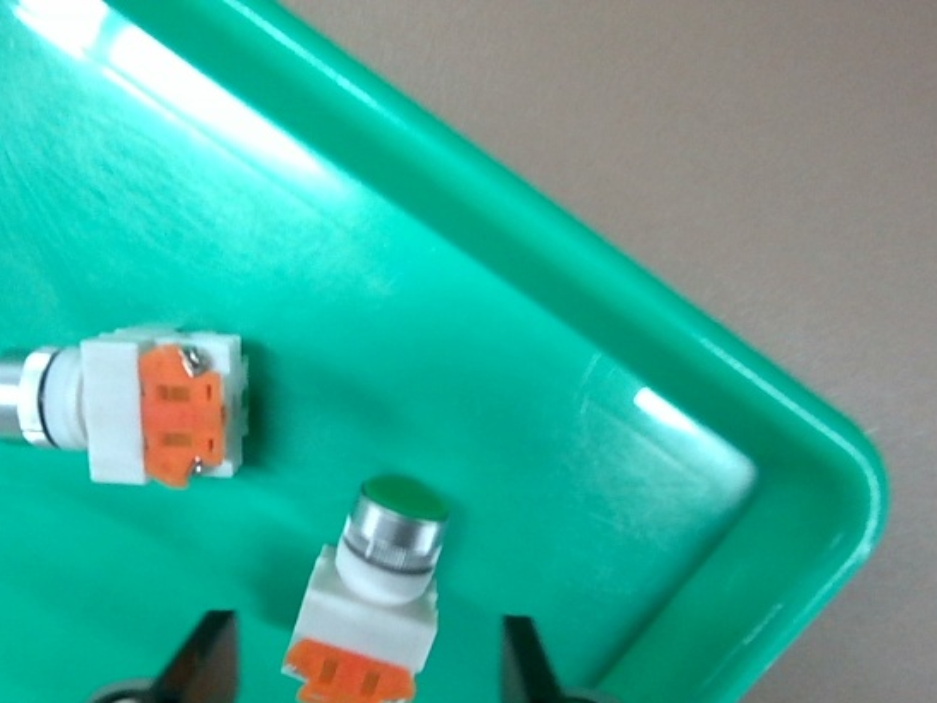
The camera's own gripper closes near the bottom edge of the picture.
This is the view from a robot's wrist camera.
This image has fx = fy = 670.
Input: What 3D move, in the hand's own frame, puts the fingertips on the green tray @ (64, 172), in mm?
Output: The fingertips will meet the green tray @ (64, 172) after a gripper-frame move of 83 mm left, 127 mm up and 26 mm forward.
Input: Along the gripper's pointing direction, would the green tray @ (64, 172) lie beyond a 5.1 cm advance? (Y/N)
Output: N
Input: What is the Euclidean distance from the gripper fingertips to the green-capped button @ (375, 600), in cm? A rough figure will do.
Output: 2 cm in a straight line.
